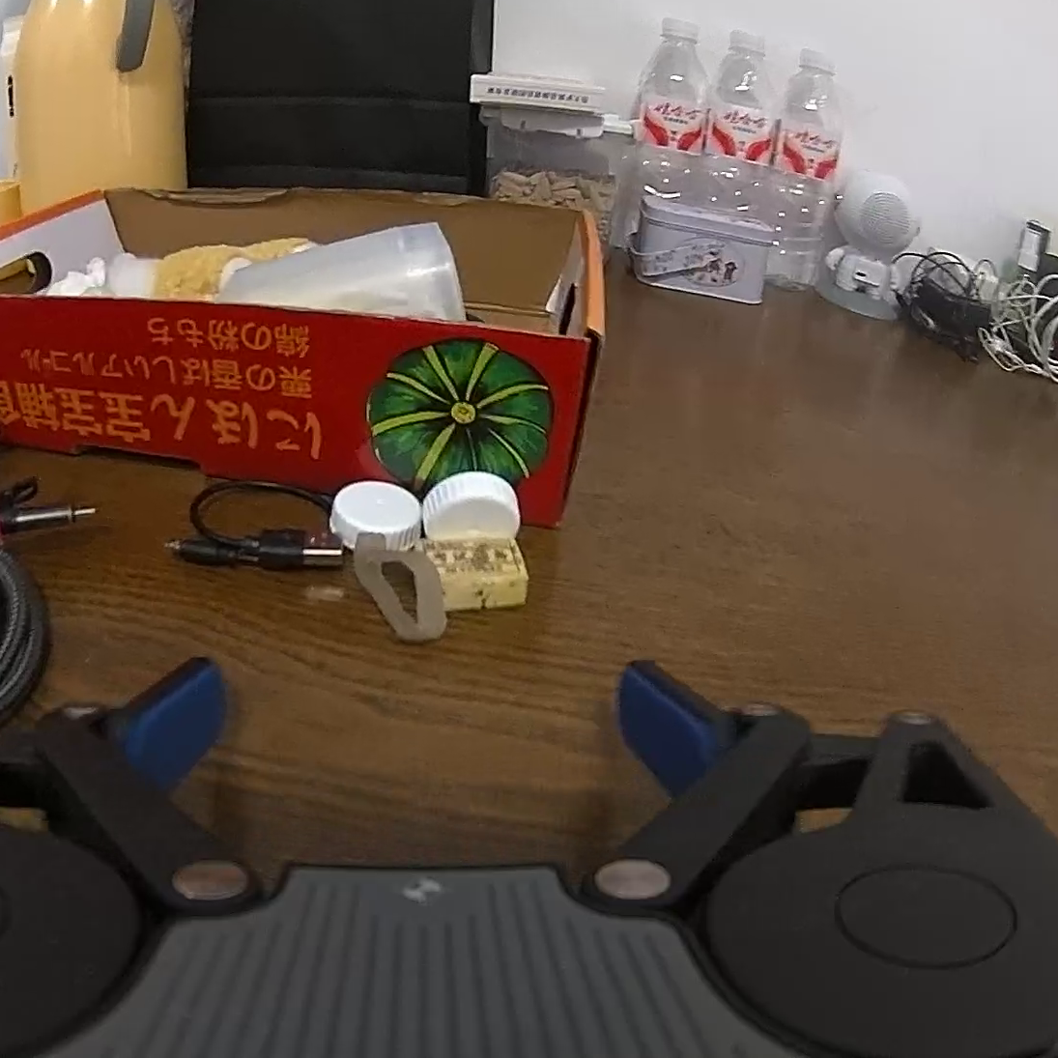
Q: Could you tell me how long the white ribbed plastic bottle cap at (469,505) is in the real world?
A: 2.9 centimetres.
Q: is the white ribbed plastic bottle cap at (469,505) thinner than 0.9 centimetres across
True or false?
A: False.
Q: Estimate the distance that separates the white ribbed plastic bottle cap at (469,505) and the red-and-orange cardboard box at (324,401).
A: 5.9 centimetres.
